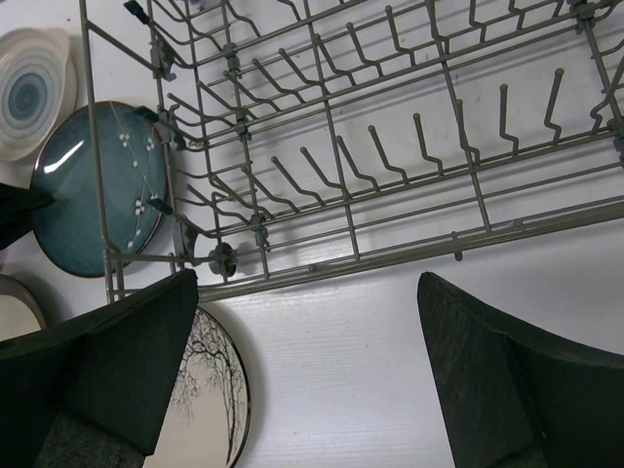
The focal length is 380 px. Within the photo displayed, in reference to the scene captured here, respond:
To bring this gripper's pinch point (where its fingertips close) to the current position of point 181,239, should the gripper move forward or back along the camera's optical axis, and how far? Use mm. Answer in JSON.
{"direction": "forward", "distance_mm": 190}

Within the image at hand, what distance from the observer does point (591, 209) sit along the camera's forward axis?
0.30m

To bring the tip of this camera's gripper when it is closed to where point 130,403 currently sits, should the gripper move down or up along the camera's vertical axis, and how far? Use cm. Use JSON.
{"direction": "down", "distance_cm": 2.5}

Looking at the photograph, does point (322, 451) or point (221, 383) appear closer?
point (322, 451)

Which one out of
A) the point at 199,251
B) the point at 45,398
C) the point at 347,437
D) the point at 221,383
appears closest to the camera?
the point at 45,398

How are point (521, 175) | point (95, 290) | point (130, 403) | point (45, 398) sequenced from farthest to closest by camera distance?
point (95, 290)
point (521, 175)
point (130, 403)
point (45, 398)

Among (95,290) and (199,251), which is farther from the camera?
(95,290)

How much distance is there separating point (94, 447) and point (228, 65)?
0.39m

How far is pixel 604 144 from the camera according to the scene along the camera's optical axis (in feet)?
1.00

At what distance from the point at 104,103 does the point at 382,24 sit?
34.6cm

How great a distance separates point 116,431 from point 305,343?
0.30 meters

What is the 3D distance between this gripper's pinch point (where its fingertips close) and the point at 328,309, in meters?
0.24

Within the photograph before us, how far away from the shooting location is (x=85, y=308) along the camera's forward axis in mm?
473

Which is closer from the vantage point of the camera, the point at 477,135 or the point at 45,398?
the point at 45,398

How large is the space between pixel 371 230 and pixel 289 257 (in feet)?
0.29

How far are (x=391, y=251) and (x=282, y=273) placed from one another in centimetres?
11.2

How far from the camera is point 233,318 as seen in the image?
0.41m

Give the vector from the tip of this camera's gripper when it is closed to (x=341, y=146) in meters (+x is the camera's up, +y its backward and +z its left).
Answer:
(0.096, -0.201, -0.025)

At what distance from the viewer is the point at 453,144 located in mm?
353

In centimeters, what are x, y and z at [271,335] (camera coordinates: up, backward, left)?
(-10.8, -39.5, 5.1)

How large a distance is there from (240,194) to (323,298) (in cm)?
13.8

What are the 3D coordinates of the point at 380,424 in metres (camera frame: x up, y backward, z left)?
(-0.181, -0.356, -0.056)

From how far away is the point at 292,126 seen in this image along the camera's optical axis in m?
0.41

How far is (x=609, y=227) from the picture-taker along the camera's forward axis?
31.3 centimetres

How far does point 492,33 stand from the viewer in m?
0.33

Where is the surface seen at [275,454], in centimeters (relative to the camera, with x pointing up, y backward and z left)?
(-22.7, -38.4, 4.6)

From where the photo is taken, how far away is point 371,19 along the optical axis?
0.37 m
